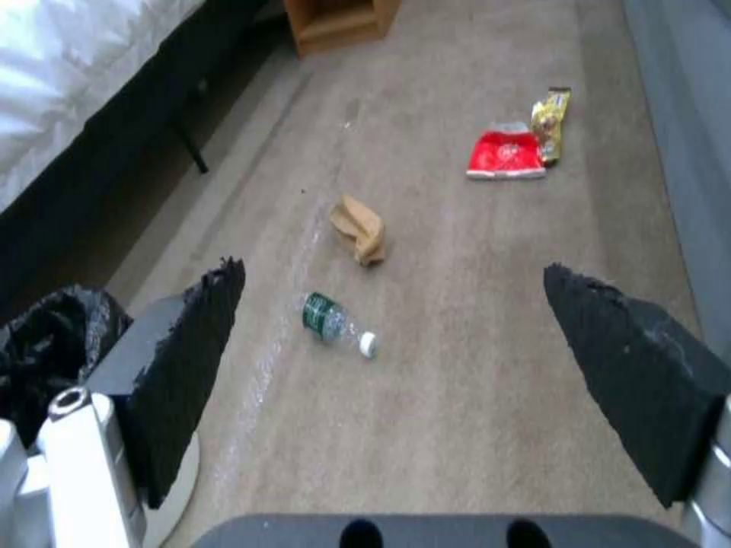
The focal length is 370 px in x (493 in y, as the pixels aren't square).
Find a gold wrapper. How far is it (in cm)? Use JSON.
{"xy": [551, 121], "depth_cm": 87.9}
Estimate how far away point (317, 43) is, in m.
1.611
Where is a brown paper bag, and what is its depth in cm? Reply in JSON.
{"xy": [359, 228], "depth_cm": 80.1}
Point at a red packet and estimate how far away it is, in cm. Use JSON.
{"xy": [504, 152], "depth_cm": 84.0}
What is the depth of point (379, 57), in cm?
141.7
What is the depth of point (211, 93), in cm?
173.6
